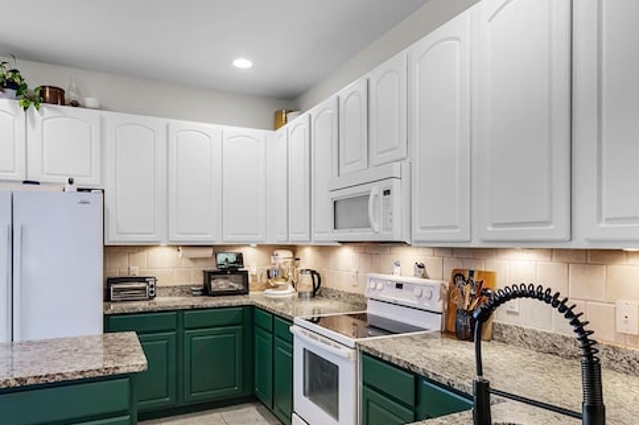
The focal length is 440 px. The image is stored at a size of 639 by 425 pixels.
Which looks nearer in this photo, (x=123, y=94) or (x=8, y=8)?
(x=8, y=8)

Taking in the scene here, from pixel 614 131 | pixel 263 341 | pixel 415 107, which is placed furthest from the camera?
pixel 263 341

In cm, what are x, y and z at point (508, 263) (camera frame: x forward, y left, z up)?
(211, -92, -25)

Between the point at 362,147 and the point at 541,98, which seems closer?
the point at 541,98

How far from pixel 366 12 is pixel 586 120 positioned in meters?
1.78

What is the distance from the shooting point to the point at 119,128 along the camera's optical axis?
344cm

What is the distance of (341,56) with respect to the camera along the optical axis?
348cm

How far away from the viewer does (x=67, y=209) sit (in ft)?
9.69

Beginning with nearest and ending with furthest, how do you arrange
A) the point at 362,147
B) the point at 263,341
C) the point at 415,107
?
the point at 415,107 → the point at 362,147 → the point at 263,341

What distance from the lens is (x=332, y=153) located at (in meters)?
3.01

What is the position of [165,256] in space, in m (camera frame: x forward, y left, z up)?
(3.86, 1.37, -0.40)

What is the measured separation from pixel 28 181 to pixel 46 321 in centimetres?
101

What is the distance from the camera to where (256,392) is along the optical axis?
346cm

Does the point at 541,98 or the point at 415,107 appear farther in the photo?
the point at 415,107

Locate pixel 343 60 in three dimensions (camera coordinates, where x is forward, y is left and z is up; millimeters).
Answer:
(3555, -194, 1204)

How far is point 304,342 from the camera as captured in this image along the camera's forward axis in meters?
2.59

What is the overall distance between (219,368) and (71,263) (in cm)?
134

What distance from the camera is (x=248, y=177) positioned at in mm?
3883

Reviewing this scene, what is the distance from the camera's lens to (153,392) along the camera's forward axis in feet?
10.4

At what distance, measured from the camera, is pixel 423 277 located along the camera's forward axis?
2640 mm

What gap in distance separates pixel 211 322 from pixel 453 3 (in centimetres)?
274

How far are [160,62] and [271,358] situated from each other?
248cm

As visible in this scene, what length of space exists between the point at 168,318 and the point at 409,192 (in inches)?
82.5
